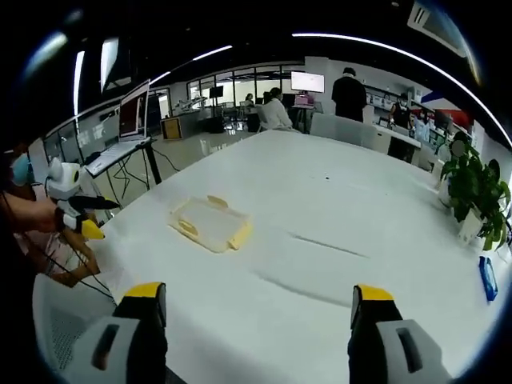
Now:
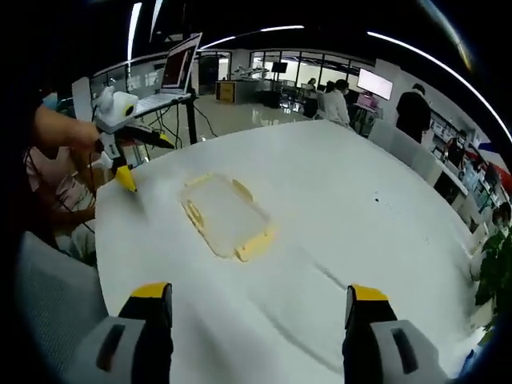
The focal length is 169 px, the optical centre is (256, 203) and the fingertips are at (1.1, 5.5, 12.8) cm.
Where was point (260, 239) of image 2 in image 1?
[243, 231]
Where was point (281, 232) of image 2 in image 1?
[258, 222]
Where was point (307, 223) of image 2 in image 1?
[276, 210]
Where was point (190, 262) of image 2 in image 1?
[194, 262]
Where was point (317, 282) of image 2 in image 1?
[299, 247]
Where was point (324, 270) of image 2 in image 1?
[302, 237]
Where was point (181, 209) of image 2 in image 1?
[173, 230]
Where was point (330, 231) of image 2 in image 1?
[297, 210]
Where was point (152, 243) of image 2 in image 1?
[159, 261]
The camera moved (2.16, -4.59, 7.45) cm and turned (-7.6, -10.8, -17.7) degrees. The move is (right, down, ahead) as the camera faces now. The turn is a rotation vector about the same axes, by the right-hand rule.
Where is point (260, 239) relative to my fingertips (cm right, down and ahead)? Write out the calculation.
Same point in image 1: (243, 231)
Lens distortion: small
Without the rotation = (243, 231) rotated by (7.6, 10.8, 17.7) degrees = (270, 208)
Disparity in y = 208 - 239 = -31 px
Pixels from centre = 208 - 203 = 5 px
Depth = (focal length · move down - pixels from centre · move ahead) / disparity = (169 · (-4.59) - 5 · 7.45) / (-31) = (-775.71 - 37.25) / (-31) = -812.96 / (-31) = 26.2 cm
Right of the camera = (x - centre x) · depth / focal length = (260 - 256) · 26.2 / 169 = 0.6 cm
Down from the camera = (y - centre y) · depth / focal length = (239 - 203) · 26.2 / 169 = 5.6 cm
From the fingertips = (right, down, depth) - fingertips = (0.6, 5.6, 26.2) - (1.1, 5.5, 12.8) = (-0.5, 0.1, 13.4) cm
Between the fingers? no
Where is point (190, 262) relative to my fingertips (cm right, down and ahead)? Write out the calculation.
Same point in image 1: (194, 262)
Lens distortion: small
Without the rotation = (194, 262) rotated by (7.6, 10.8, 17.7) degrees = (219, 221)
Disparity in y = 221 - 262 = -41 px
Pixels from centre = 221 - 203 = 18 px
Depth = (focal length · move down - pixels from centre · move ahead) / disparity = (169 · (-4.59) - 18 · 7.45) / (-41) = (-775.71 - 134.1) / (-41) = -909.81 / (-41) = 22.2 cm
Right of the camera ≈ -9.8 cm
Down from the camera ≈ 8.6 cm
From the fingertips = (right, down, depth) - fingertips = (-9.8, 8.6, 22.2) - (1.1, 5.5, 12.8) = (-10.9, 3.1, 9.4) cm
Between the fingers? no
